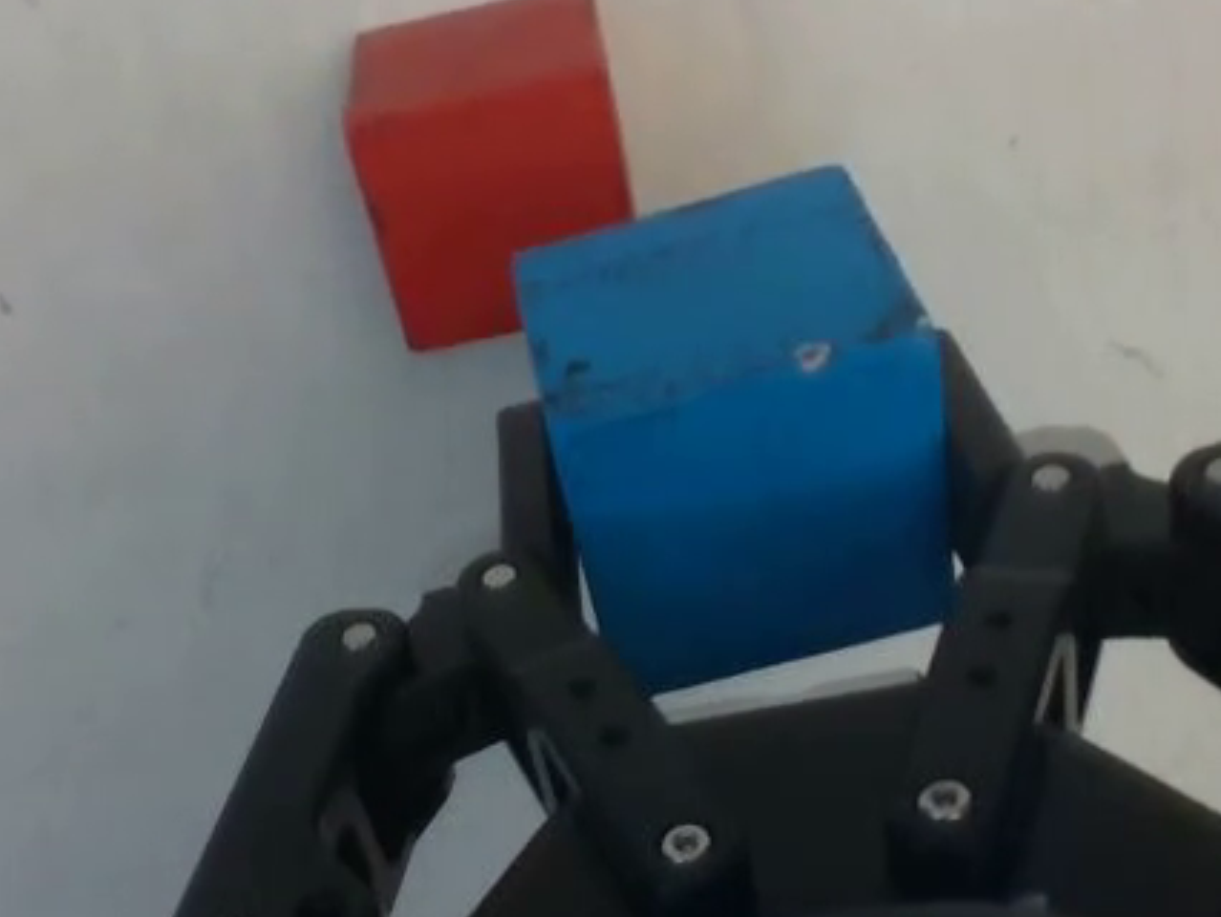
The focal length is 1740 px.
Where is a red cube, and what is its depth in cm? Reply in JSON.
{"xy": [485, 164], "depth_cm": 32.1}
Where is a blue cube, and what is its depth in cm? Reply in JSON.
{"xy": [749, 468], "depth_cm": 20.5}
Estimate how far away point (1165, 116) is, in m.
0.371
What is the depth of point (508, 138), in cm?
31.8
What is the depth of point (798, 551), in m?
0.213
